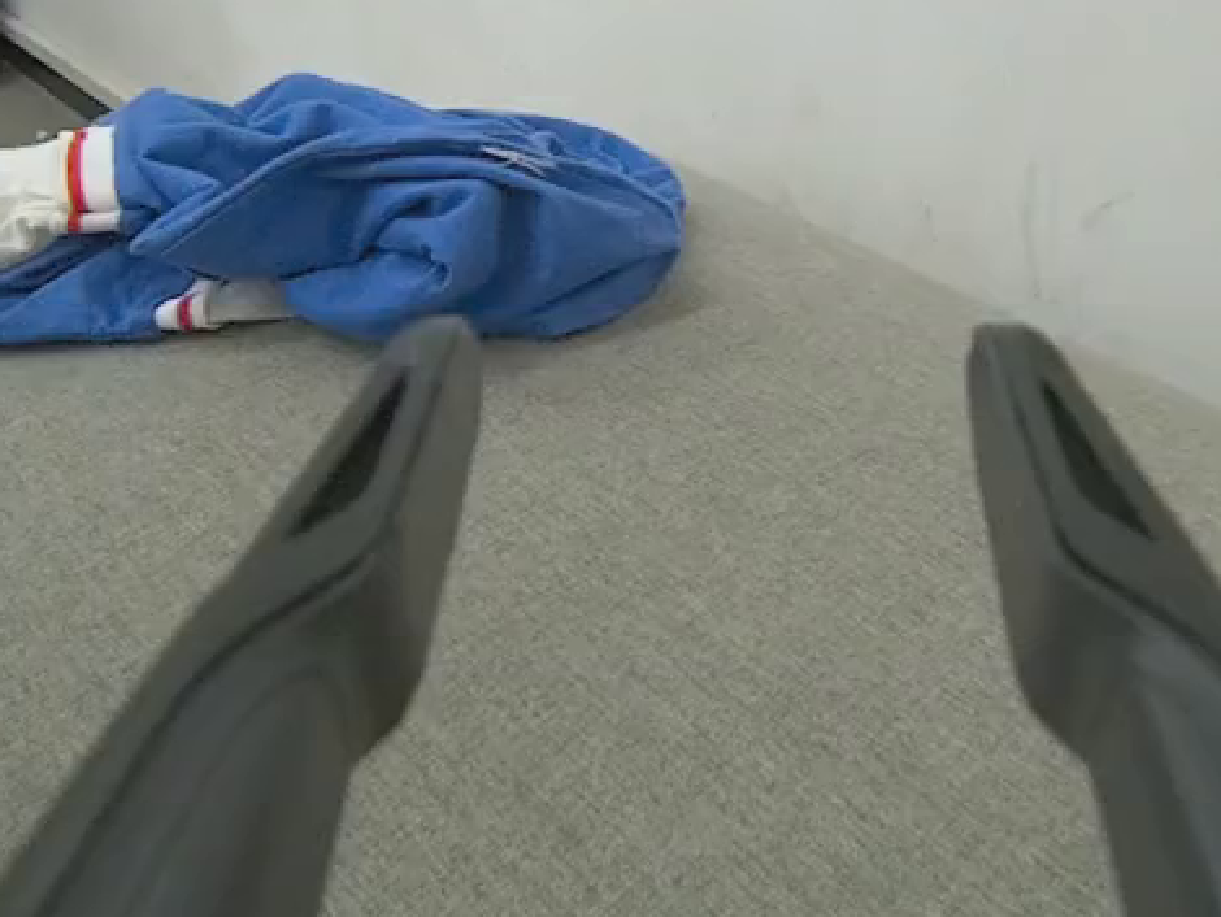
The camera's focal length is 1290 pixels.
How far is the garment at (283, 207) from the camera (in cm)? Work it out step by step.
Physical size ~ 20.4 cm
Edges: (64, 211), (683, 202)
Apparent size = sqrt((683 - 64)**2 + (211 - 202)**2) = 619 px
Distance from the camera = focal length * physical size / apparent size = 1290 * 20.4 / 619 = 42.5 cm
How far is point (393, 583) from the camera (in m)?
0.086
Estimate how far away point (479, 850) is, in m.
0.244
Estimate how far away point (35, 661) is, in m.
0.289
